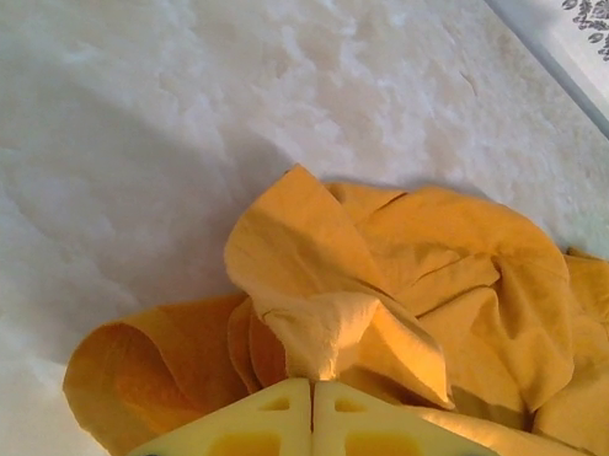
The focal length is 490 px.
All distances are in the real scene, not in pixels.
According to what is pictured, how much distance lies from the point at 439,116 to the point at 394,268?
0.156 meters

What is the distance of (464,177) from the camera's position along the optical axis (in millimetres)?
405

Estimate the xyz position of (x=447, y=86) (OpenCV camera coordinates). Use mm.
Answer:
(124, -122, 417)

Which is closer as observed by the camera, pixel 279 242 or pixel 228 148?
pixel 279 242

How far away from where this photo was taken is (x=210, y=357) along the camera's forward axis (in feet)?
0.695

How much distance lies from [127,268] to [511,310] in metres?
0.285

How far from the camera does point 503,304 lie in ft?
1.225

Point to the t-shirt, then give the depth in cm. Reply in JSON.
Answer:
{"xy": [452, 288], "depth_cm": 34.5}

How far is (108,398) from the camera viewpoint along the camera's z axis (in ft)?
0.624

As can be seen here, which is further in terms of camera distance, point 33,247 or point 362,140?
point 362,140

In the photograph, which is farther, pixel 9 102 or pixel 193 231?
pixel 193 231

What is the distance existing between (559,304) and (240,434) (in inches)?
14.60

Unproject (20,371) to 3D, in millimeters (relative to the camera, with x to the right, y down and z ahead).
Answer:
(-113, 57, 191)

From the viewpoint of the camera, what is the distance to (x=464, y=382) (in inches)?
13.45

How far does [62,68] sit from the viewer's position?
8.88 inches

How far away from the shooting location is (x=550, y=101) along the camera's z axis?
0.537m

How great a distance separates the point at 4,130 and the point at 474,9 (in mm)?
436

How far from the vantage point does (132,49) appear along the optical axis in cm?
24.9
